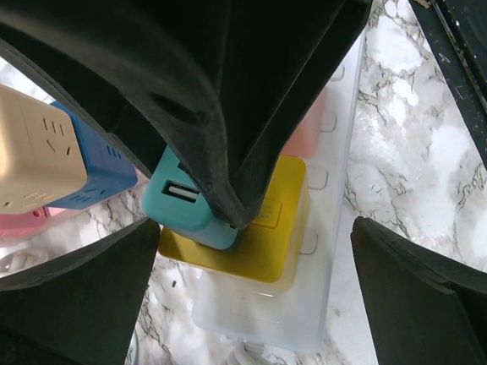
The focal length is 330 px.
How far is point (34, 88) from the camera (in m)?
0.337
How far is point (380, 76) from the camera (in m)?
0.290
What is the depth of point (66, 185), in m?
0.187
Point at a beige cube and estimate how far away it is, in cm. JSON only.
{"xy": [42, 164], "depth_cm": 17.1}
